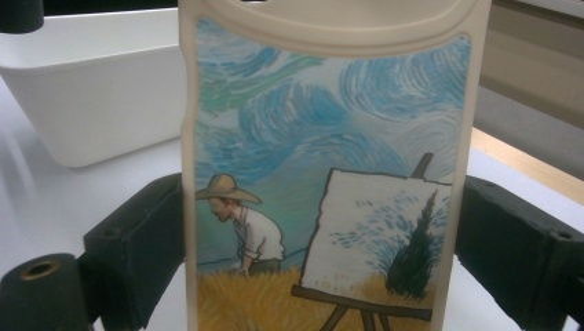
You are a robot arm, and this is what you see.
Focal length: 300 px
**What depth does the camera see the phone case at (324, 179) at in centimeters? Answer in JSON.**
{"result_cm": 7.1}

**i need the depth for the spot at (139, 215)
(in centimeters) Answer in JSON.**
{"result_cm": 6.4}

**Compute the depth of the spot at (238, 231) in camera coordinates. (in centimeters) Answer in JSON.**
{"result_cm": 7.5}

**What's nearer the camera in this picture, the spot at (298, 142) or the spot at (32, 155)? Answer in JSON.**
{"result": "spot at (298, 142)"}

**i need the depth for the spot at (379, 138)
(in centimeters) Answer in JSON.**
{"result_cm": 7.0}

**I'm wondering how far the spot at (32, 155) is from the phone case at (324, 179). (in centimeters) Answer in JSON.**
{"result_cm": 30.0}

